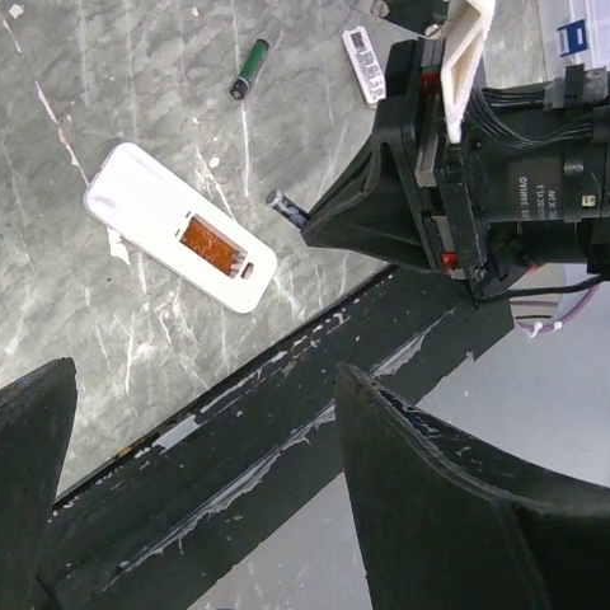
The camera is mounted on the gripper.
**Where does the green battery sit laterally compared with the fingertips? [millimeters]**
right by 18

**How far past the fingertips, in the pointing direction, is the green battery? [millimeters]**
266

